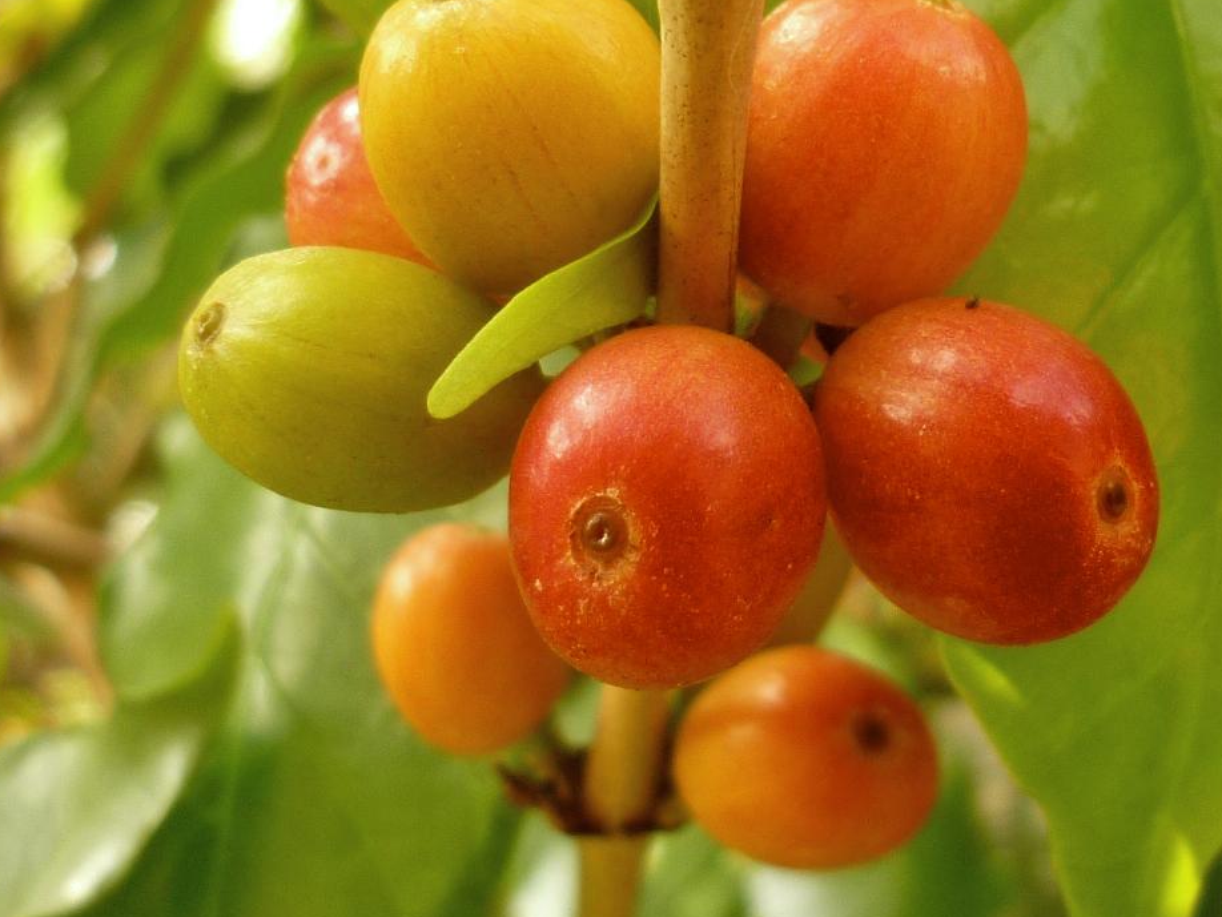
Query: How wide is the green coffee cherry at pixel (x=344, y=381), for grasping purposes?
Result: 1.0 cm
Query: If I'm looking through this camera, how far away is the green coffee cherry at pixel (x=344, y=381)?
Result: 10.2 cm
